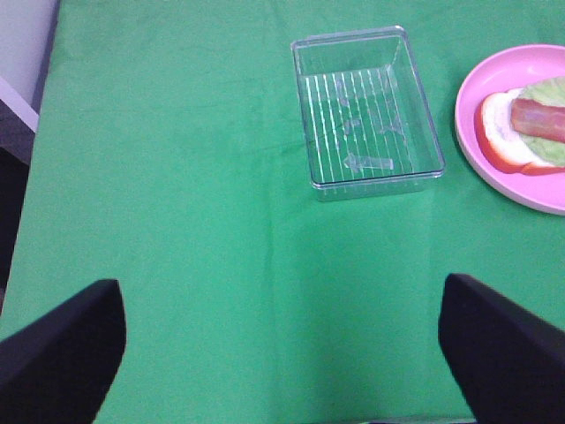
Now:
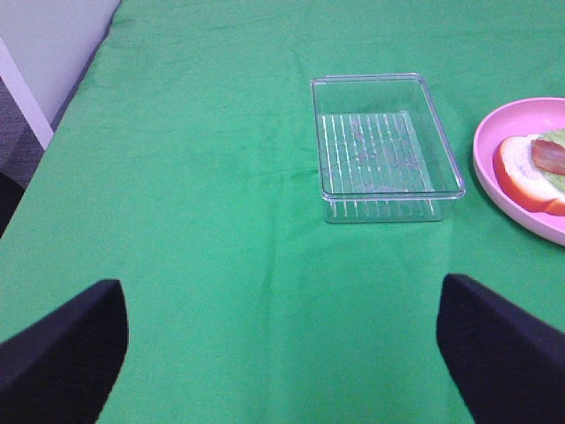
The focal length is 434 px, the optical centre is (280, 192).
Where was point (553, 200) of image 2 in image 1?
[529, 164]
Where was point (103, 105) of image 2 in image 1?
[80, 82]
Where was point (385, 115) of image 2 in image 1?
[369, 71]
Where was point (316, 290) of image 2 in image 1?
[312, 269]
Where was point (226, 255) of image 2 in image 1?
[227, 242]
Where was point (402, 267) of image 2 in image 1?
[388, 240]
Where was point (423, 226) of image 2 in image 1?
[407, 196]
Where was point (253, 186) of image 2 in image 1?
[245, 167]
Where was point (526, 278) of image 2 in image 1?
[499, 242]
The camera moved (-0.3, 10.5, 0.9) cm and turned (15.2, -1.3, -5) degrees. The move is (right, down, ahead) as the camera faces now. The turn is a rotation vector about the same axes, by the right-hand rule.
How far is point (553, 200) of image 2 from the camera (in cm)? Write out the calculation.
Same point in image 1: (529, 164)
Lens distortion: small
Without the rotation = (529, 164) rotated by (-15.2, 1.3, 5) degrees = (545, 304)
Disparity in y = 304 - 200 = 104 px
Pixels from centre = 304 - 192 = 112 px
Depth = (focal length * move down - pixels from centre * move ahead) / disparity = (434 * 10.5 - 112 * 0.9) / 104 = (4557 - 100.8) / 104 = 4456.2 / 104 = 42.8 cm
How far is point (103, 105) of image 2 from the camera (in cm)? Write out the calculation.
Same point in image 1: (80, 82)
Lens distortion: small
Without the rotation = (80, 82) rotated by (-15.2, 1.3, 5) degrees = (104, 184)
Disparity in y = 184 - 105 = 79 px
Pixels from centre = 184 - 192 = -8 px
Depth = (focal length * move down - pixels from centre * move ahead) / disparity = (434 * 10.5 - (-8) * 0.9) / 79 = (4557 - (-7.2)) / 79 = 4564.2 / 79 = 57.8 cm
